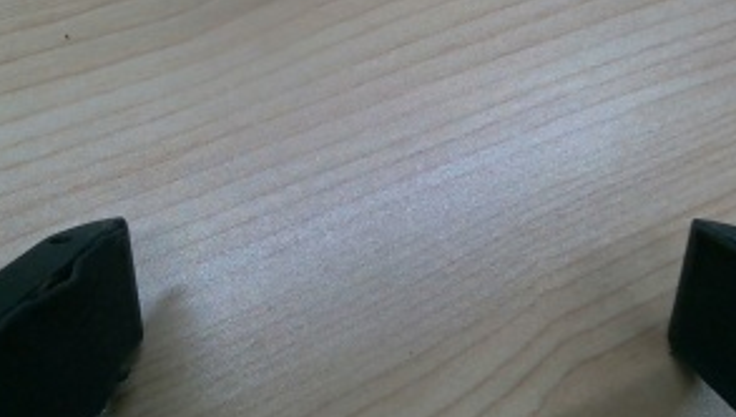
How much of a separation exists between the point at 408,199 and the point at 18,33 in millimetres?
100

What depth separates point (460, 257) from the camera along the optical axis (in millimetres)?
105

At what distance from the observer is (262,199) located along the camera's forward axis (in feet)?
0.357

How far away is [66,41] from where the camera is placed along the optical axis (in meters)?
0.125

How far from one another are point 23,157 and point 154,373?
5.6 centimetres

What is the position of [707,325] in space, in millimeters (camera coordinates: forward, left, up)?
(81, -50, -17)

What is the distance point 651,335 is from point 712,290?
0.023 m

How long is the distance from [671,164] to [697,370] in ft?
0.143

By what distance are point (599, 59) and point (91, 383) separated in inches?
4.76

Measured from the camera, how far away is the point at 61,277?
6.7 cm

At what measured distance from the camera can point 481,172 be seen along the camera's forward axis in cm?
11.3

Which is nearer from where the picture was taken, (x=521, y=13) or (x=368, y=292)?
(x=368, y=292)

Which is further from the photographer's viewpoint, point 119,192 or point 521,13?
point 521,13

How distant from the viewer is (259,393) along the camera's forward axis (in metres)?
0.093

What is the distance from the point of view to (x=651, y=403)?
0.309 feet

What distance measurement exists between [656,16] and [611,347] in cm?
8.4

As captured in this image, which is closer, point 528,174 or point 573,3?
point 528,174

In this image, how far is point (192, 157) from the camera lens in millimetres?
112

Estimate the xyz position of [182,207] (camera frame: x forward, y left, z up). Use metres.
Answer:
(0.107, 0.037, 0.000)

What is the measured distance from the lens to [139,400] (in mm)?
91

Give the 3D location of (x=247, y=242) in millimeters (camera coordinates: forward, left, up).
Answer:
(105, 23, -7)
